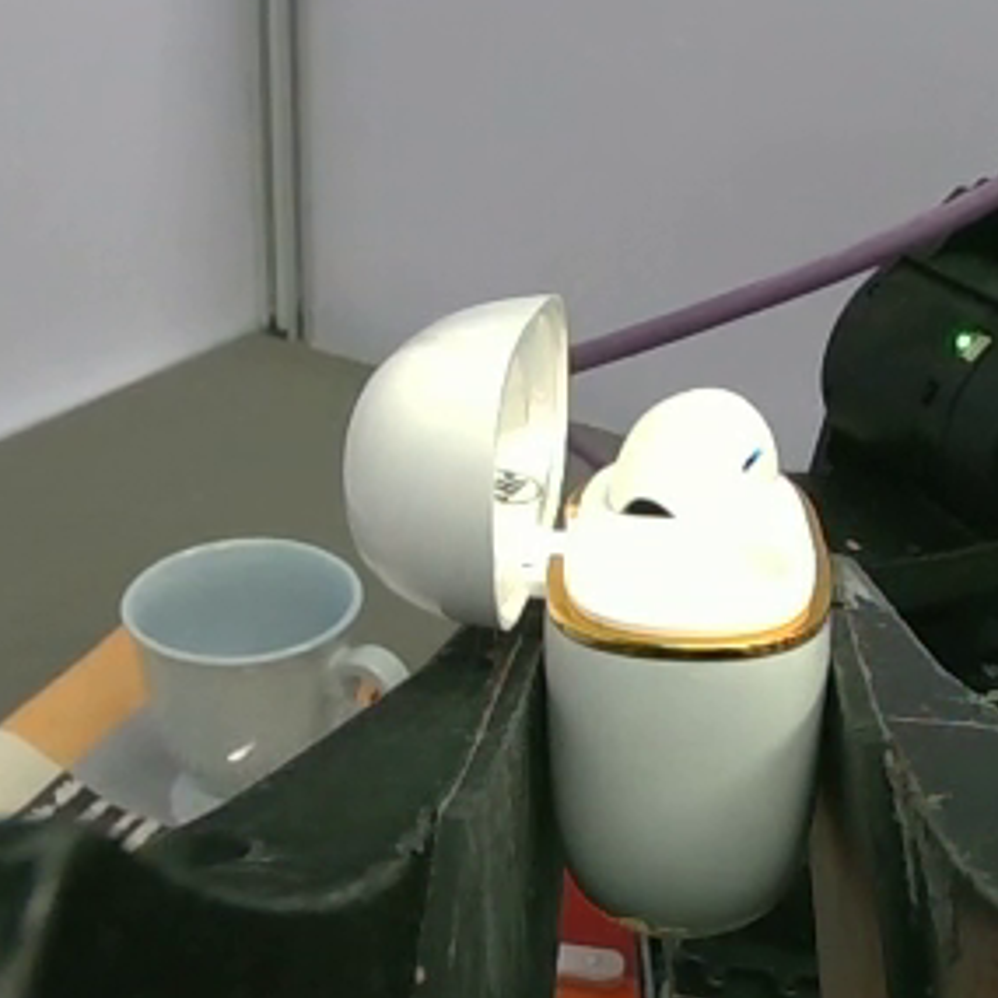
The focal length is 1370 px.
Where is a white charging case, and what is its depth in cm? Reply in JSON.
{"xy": [688, 621], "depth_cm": 10.0}
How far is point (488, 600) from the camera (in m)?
0.104
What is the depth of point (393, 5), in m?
0.936
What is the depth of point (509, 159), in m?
0.938
